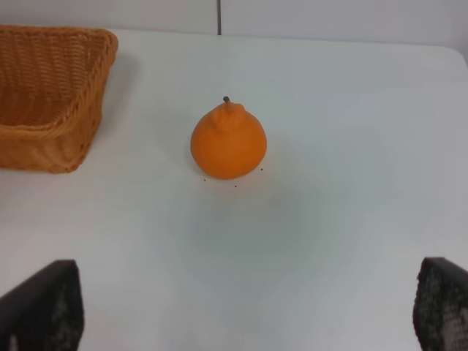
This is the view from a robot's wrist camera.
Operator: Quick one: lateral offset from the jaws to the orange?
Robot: left by 0.7 centimetres
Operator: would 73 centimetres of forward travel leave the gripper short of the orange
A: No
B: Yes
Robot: A
